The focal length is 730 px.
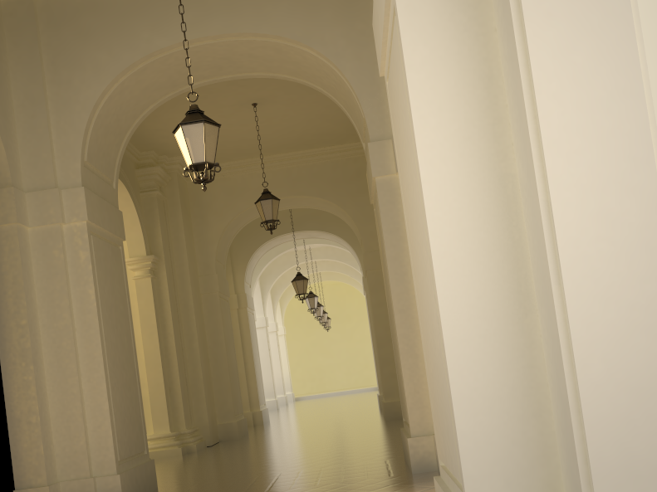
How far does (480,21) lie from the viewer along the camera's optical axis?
14.7 ft

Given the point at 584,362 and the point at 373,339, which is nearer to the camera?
the point at 584,362

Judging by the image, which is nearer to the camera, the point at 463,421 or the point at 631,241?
the point at 631,241

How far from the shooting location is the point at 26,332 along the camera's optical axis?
8.44 metres

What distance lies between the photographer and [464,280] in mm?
4235

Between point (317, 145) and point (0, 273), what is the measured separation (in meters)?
9.97

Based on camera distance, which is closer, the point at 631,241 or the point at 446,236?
the point at 631,241

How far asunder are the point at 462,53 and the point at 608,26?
80 centimetres

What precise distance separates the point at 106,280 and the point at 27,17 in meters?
3.37

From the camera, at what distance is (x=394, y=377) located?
55.5 ft

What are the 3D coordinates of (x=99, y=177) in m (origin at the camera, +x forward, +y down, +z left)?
(9.89, -0.91, 3.08)

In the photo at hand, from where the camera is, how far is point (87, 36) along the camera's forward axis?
9431 mm

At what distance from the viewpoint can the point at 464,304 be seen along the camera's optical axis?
4.21 m

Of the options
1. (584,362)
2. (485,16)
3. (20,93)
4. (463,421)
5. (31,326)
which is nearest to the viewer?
(584,362)

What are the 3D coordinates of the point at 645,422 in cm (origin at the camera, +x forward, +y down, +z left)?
(368, 90, -162)

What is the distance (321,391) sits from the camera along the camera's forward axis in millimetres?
43122

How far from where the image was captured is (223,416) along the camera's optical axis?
16920mm

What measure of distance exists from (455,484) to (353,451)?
7107mm

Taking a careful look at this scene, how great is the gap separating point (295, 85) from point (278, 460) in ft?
22.3

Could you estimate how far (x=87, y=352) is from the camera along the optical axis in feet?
28.8

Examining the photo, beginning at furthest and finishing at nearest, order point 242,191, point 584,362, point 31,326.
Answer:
point 242,191
point 31,326
point 584,362

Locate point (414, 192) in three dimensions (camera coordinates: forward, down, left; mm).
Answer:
(4809, -334, -551)

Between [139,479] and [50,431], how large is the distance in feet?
4.49
